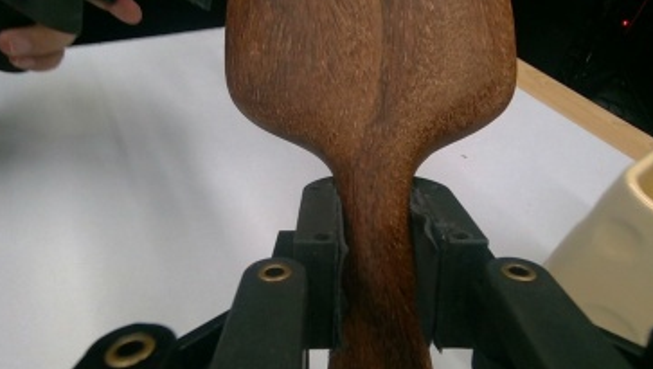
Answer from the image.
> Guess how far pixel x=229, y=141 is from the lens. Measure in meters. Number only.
0.325
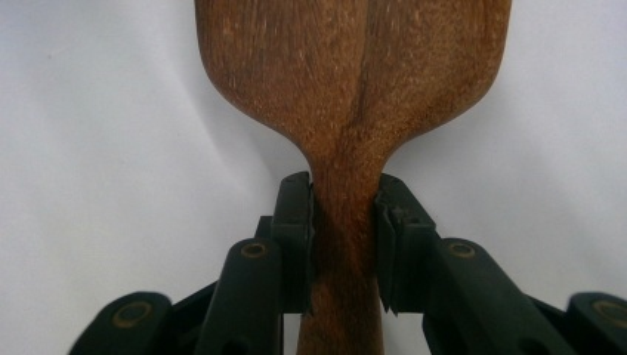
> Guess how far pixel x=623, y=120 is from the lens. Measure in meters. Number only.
0.112
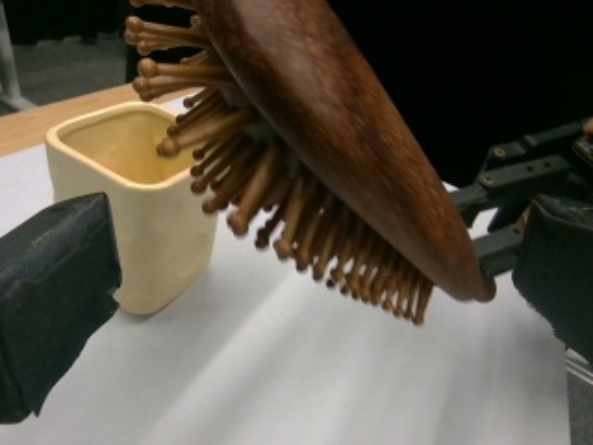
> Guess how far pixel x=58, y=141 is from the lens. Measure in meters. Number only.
0.210
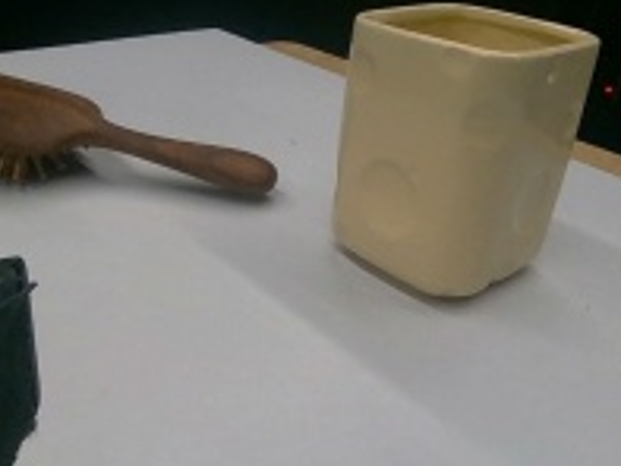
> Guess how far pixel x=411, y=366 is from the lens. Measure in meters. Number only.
0.260
